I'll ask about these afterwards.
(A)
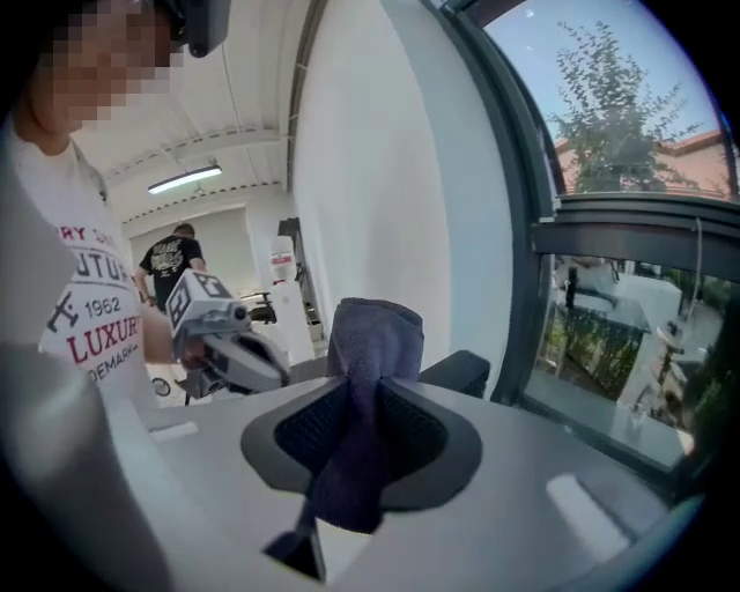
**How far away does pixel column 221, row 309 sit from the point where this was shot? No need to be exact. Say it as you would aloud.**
One hundred eighty-five millimetres

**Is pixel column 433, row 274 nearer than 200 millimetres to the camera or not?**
No

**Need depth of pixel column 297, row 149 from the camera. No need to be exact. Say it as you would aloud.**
One thousand six hundred fifty-four millimetres

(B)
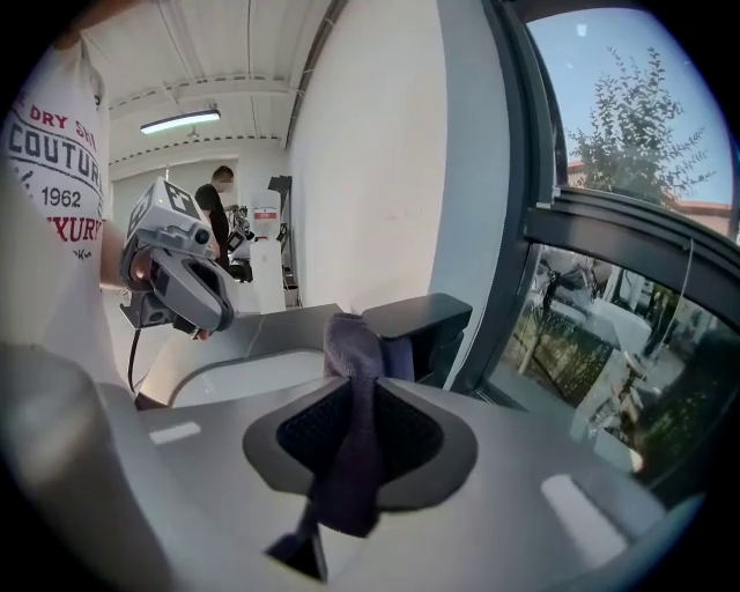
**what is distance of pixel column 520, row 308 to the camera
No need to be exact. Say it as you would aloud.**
Four hundred thirty-seven millimetres

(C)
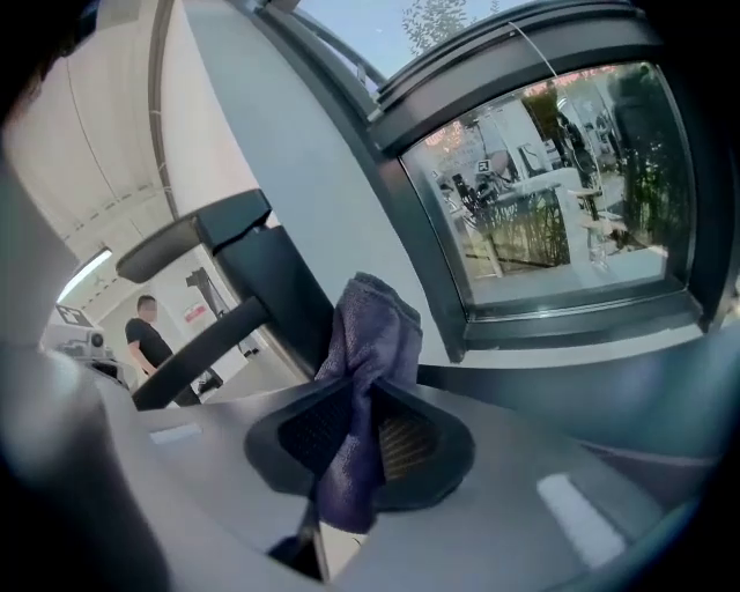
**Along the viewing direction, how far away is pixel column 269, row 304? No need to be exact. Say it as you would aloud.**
Eighty-nine millimetres

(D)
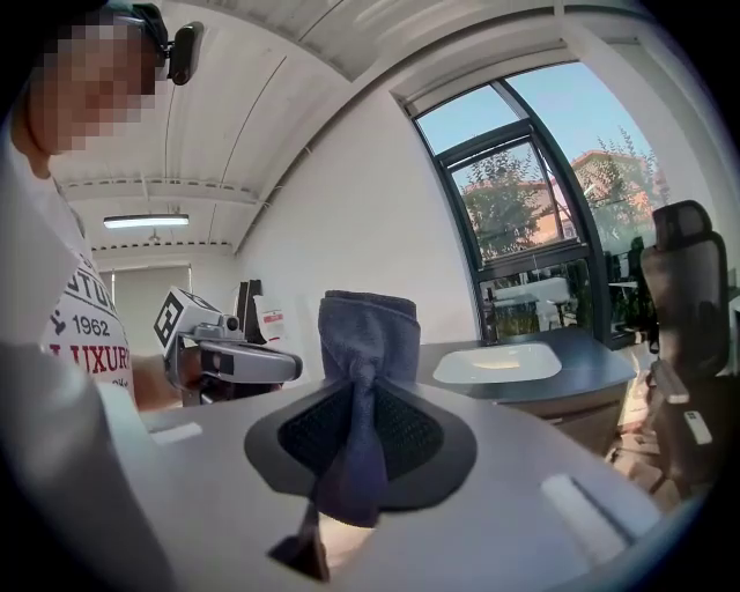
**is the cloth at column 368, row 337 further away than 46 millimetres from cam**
Yes

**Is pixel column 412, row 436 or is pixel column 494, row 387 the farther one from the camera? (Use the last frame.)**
Pixel column 494, row 387

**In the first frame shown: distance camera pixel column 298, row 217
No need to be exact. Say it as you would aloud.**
Two thousand six hundred four millimetres

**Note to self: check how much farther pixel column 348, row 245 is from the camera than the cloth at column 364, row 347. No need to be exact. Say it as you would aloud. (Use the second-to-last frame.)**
One hundred sixty-four millimetres

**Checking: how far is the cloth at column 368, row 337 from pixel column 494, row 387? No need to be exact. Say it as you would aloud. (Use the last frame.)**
Five hundred thirty-nine millimetres

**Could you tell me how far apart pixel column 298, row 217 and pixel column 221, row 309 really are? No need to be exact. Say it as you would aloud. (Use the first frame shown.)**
Two thousand eight hundred fifty-eight millimetres

